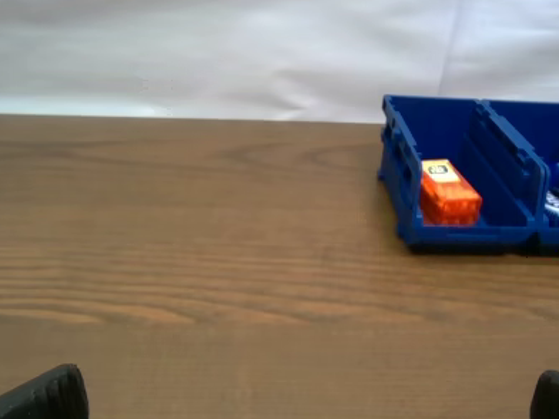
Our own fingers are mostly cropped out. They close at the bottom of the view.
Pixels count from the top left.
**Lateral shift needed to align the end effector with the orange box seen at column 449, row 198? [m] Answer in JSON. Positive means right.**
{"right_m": 0.10}

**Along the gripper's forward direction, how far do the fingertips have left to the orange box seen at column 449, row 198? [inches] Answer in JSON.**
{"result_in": 11}

